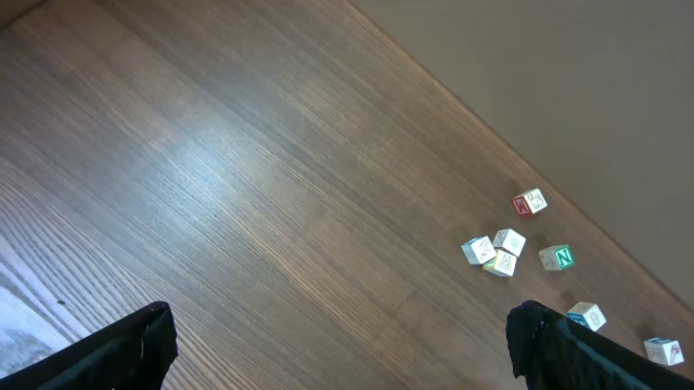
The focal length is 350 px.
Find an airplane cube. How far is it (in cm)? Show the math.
Pixel: (510, 239)
Endpoints: (495, 235), (521, 246)
Span in pixels = √((521 - 495)² + (246 - 235)²) = 28 px
Physical span ≈ 3.9 cm
Distance = focal length · physical span / span in pixels = 350 · 3.9 / 28 = 48.8 cm
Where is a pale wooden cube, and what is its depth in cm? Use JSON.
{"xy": [583, 313], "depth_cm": 50.5}
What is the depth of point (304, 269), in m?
0.463
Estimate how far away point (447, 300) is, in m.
0.494
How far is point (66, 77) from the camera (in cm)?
45.6
